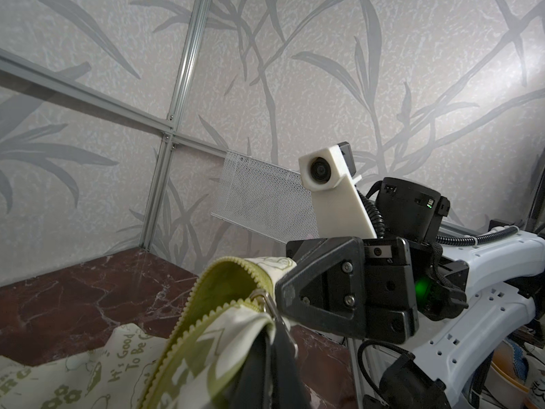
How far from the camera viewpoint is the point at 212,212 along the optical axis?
646 mm

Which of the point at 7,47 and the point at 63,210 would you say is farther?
the point at 63,210

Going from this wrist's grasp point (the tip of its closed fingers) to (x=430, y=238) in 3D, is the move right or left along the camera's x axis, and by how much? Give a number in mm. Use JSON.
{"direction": "right", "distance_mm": 167}

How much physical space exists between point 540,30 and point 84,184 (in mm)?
1168

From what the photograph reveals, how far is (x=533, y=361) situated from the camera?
0.613 m

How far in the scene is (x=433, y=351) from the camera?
1.186ft

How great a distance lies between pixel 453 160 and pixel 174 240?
88.2 centimetres

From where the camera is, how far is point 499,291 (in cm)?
37.2

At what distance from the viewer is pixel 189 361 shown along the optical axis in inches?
3.52

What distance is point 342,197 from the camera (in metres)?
0.191

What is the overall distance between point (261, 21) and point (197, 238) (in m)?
0.685

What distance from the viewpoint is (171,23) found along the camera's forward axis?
0.668 meters

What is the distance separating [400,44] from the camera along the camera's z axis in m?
0.620

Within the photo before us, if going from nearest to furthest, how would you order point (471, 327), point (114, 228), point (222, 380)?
point (222, 380) < point (471, 327) < point (114, 228)

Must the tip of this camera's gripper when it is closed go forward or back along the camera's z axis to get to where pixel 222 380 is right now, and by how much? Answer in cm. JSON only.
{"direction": "back", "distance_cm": 1.8}

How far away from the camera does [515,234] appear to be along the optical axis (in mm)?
362

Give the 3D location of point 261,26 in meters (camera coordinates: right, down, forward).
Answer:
(-0.036, -0.518, 0.708)

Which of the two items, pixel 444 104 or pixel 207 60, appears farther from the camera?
pixel 207 60

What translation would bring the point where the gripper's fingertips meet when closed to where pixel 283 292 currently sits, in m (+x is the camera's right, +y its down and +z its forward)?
(0.007, -0.005, 0.032)

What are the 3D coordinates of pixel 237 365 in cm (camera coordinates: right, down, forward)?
(-1.2, 5.1, 7.8)

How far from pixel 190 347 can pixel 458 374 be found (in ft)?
1.403

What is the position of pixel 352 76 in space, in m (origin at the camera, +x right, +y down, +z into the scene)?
(0.229, -0.342, 0.653)

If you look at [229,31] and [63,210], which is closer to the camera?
[63,210]

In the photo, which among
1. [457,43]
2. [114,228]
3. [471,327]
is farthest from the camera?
[114,228]

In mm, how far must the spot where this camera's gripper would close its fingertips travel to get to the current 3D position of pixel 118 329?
321

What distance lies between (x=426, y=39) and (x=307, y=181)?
2.220 ft

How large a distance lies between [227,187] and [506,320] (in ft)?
2.116
